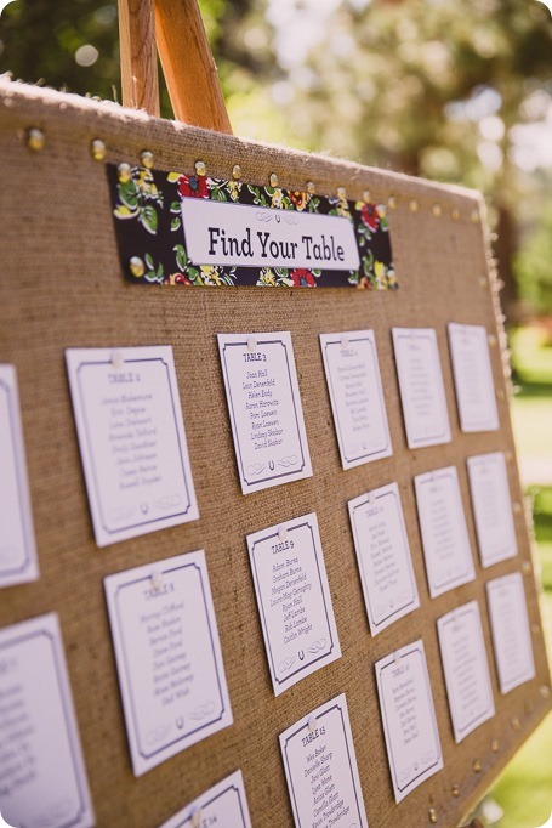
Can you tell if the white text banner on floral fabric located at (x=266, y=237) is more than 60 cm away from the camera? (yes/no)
Yes

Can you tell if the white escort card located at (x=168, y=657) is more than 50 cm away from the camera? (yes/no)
Yes

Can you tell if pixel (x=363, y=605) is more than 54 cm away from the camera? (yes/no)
Yes

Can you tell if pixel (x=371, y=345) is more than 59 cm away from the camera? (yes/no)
Yes

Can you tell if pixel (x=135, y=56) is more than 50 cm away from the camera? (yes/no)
Yes

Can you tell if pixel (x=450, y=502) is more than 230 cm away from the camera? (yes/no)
No

